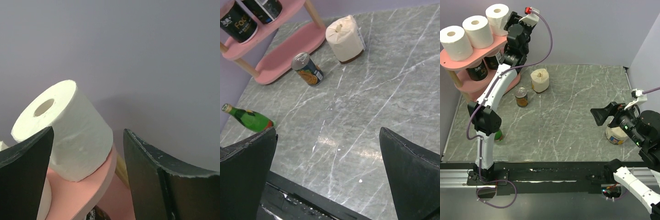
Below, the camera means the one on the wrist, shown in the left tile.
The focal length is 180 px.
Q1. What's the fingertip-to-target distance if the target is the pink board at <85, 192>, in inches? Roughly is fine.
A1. Distance is 5 in.

